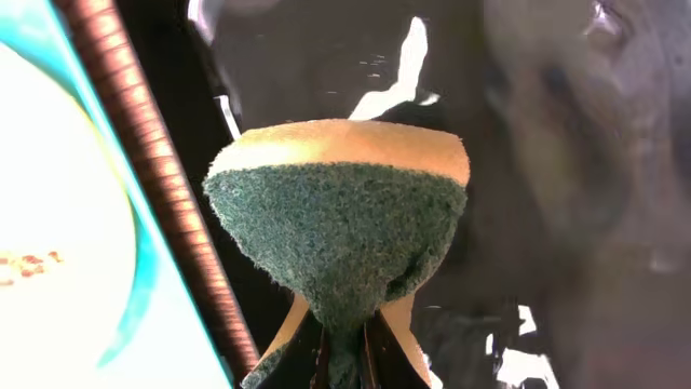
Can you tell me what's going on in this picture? A sponge with a dark green face and a yellow-orange layer is pinched in the middle at the bottom of the view. Behind it is a dark, shiny surface with bright reflections. On the left there is a brown ridged strip and a bright white and turquoise area.
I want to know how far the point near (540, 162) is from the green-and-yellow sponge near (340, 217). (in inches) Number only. 4.0
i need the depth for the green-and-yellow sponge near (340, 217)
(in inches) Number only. 2.9
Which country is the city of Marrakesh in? Morocco
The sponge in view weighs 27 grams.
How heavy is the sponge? 27 grams
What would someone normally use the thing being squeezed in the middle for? It's a sponge, normally used for scrubbing and wiping things clean.
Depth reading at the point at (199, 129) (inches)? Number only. 5.3
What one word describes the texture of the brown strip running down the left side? Ridged
